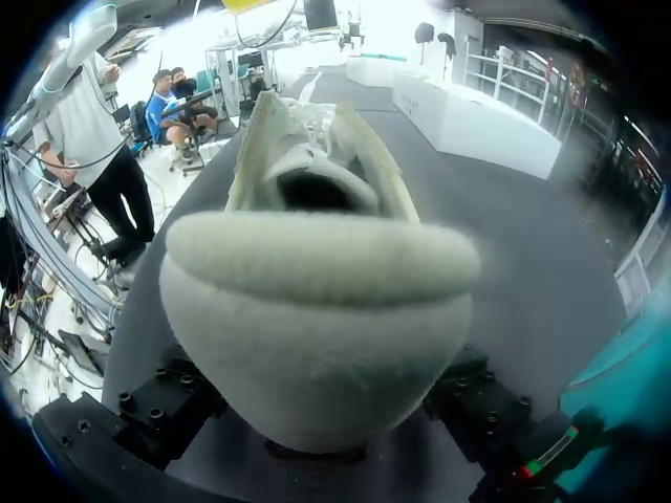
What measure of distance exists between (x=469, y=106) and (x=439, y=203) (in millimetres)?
184

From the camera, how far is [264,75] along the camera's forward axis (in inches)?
100.72

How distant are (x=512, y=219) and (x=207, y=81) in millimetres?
2509

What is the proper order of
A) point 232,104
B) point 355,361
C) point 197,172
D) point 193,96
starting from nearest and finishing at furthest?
1. point 355,361
2. point 193,96
3. point 232,104
4. point 197,172

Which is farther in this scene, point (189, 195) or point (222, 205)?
point (189, 195)

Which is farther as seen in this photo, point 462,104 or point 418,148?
point 418,148

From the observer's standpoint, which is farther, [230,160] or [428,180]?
[230,160]

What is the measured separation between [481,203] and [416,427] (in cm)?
23.6

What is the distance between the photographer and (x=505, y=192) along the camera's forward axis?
9.03 inches

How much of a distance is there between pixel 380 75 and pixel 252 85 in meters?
3.213

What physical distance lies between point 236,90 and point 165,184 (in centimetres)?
123.0

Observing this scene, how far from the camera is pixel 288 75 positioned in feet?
9.386

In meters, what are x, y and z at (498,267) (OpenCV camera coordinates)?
(0.150, 0.013, 0.154)

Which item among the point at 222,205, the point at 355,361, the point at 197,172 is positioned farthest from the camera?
the point at 197,172

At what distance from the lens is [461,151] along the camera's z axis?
283mm

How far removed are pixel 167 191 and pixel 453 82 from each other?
2.371 meters

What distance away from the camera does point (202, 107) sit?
66.89 inches

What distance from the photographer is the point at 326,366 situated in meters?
0.045

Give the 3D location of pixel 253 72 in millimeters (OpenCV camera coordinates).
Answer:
(-1228, -2921, 2549)

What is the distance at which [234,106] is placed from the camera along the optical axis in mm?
1631

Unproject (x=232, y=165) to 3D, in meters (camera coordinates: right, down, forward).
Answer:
(-0.140, -0.127, 0.282)

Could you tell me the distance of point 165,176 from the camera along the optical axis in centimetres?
194.1

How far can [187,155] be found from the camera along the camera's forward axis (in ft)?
6.461
